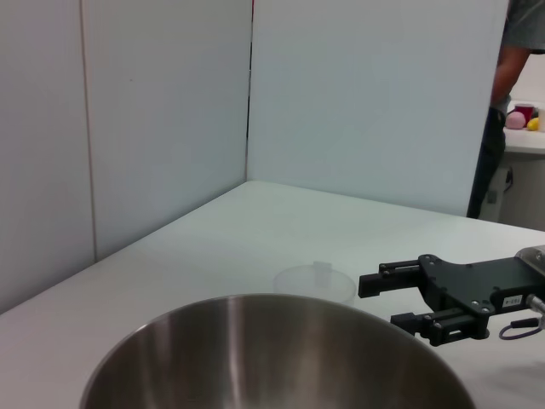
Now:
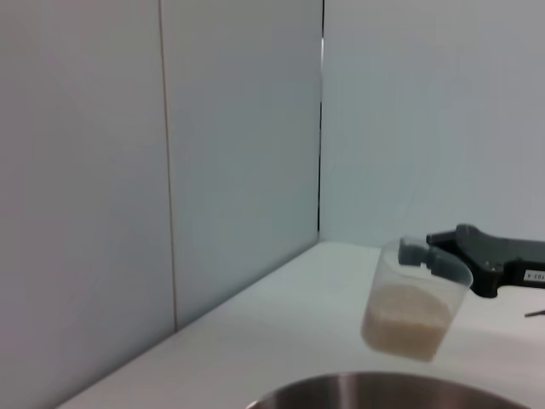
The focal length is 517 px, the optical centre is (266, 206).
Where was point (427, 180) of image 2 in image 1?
[348, 125]
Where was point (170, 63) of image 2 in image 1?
out of view
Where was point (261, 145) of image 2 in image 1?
[186, 82]
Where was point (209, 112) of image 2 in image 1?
[130, 45]
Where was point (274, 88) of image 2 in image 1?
[201, 24]
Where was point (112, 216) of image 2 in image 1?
[25, 148]
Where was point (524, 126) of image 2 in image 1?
[438, 77]
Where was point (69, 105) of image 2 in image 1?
out of view
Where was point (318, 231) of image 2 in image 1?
[246, 169]
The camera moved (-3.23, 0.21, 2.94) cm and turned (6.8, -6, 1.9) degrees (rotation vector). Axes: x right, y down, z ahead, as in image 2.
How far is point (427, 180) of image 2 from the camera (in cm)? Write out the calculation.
Same point in image 1: (348, 125)
Lens distortion: small
Corrected for the turn = (348, 125) rotated by (-6.8, 6, -1.9) degrees = (402, 182)
Parallax in x = 402 - 427 = -25 px
Pixels from centre = 402 - 266 = 136 px
Depth = (focal length · move right - pixels from centre · move ahead) / parallax = (517 · (-3.23) - 136 · 2.94) / (-25) = (-1669.91 - 399.84) / (-25) = -2069.75 / (-25) = 82.8 cm
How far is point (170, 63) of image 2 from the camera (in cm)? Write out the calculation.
Same point in image 1: out of view, so can't triangulate
Depth ≈ 55.8 cm
